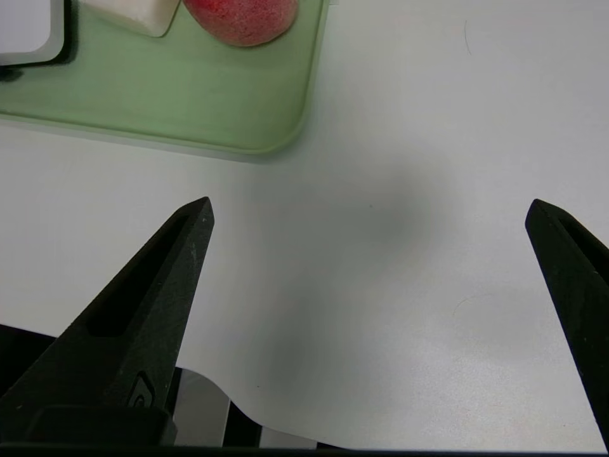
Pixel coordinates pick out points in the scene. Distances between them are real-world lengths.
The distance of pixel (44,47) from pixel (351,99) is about 20.1 centimetres.
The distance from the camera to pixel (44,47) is 27.6 centimetres.
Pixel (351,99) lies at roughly 26.1 centimetres from the camera.
